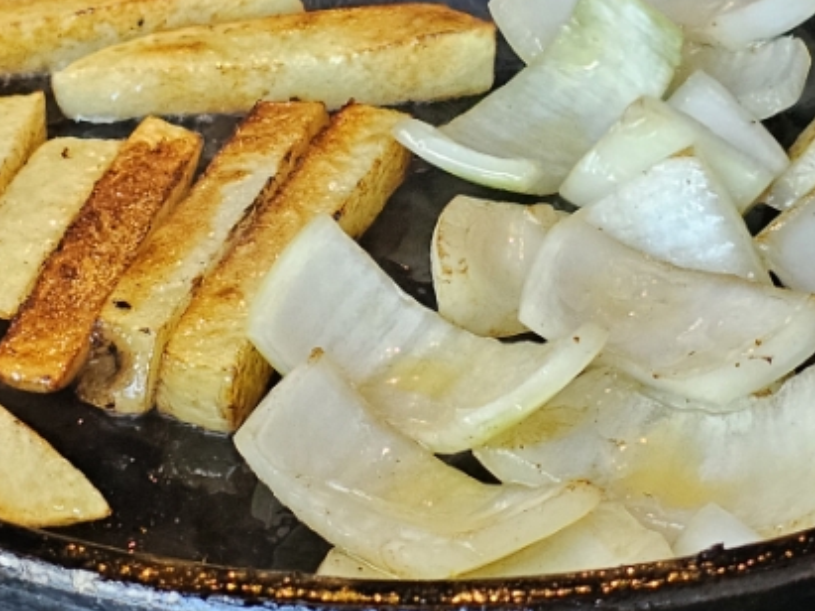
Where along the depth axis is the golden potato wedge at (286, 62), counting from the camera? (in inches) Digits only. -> 20
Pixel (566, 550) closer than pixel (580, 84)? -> yes
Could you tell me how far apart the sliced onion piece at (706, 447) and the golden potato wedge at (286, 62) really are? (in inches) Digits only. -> 5
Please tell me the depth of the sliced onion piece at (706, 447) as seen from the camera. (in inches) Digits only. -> 17
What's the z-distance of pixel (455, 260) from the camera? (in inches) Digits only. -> 18
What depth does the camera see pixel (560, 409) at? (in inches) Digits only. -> 17
